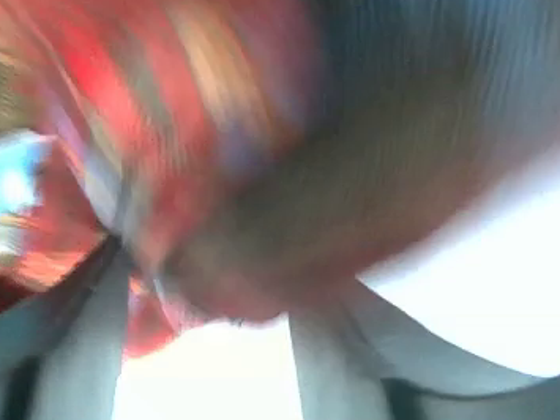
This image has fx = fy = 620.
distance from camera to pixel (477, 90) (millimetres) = 115
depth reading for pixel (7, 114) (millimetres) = 113
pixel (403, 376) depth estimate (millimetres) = 68
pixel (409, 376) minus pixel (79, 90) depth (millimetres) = -39
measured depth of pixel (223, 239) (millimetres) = 127
